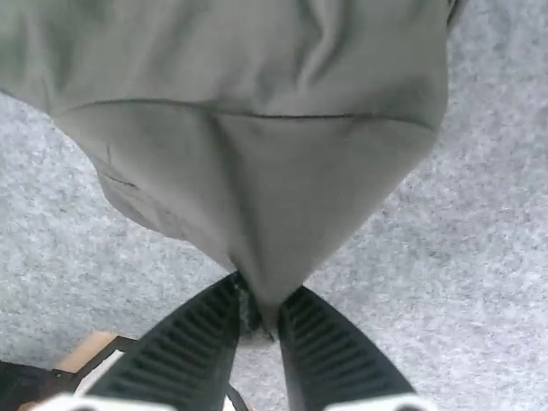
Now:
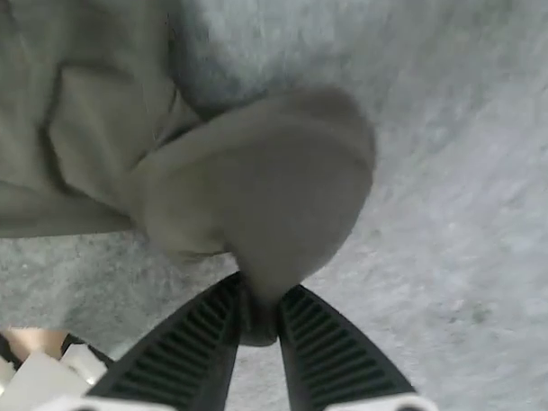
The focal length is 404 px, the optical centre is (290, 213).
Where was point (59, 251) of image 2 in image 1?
hidden
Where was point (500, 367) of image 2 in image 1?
out of view
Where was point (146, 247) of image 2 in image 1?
hidden
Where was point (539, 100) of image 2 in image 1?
out of view
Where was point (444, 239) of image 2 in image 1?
out of view
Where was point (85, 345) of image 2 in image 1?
hidden
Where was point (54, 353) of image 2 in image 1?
hidden
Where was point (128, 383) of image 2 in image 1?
on the gripper
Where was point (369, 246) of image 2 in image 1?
[519, 369]
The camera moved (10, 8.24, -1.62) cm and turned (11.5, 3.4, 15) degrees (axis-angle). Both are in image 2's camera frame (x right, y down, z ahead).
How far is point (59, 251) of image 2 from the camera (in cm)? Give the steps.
Same point in image 1: hidden, so can't triangulate
Depth by eye ≈ 22.9 cm
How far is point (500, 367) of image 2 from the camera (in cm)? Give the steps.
Same point in image 1: out of view, so can't triangulate
Depth by eye ≈ 28.5 cm
